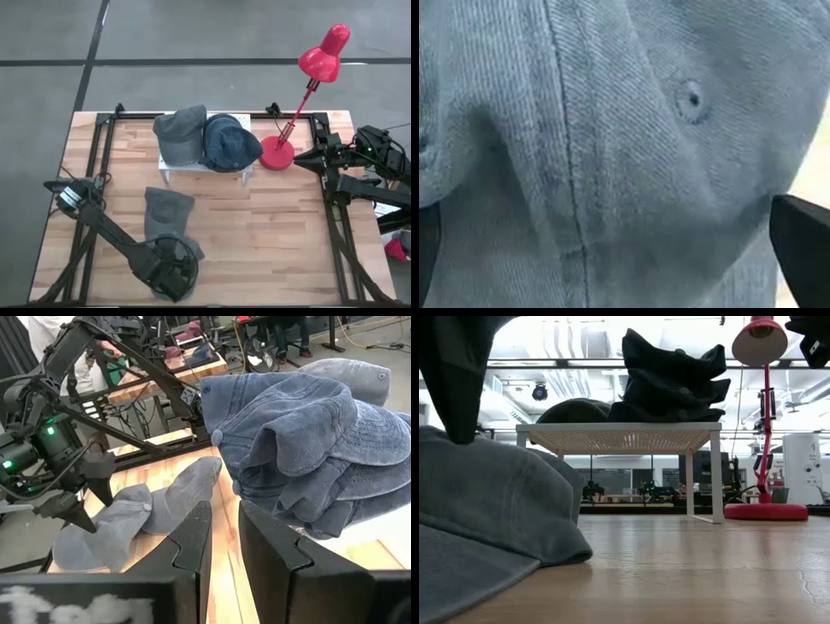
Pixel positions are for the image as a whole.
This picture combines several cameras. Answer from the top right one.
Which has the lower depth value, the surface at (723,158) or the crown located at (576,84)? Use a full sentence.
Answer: Between the surface at (723,158) and the crown located at (576,84), the one more in the foreground is the crown located at (576,84).
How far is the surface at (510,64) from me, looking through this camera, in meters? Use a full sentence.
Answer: From the viewpoint of this photo, the surface at (510,64) is 0.080 meters away.
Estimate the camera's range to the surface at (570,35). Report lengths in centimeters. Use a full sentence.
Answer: From the lens, the surface at (570,35) is about 8.3 centimeters away.
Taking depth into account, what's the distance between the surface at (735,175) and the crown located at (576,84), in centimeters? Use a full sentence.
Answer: Taking depth into account, the surface at (735,175) and the crown located at (576,84) are 4.5 centimeters apart.
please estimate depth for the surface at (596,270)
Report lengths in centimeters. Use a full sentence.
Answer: The z-distance from the camera to the surface at (596,270) is 10.2 centimeters.
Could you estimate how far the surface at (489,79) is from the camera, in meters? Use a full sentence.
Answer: The surface at (489,79) sits 0.080 meters from the camera.
